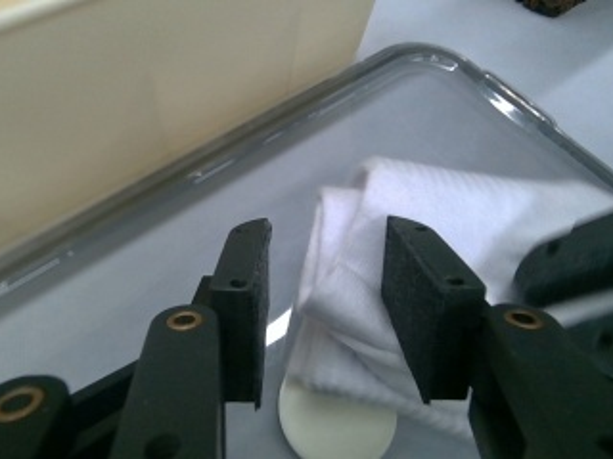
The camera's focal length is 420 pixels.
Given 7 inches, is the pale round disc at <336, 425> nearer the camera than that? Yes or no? Yes
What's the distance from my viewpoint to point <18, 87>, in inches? 3.7 inches
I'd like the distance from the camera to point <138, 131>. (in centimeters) 13.1 centimeters
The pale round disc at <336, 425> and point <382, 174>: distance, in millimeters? 73 millimeters
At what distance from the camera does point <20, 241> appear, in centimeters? 13.3 centimeters
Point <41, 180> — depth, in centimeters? 11.9 centimeters
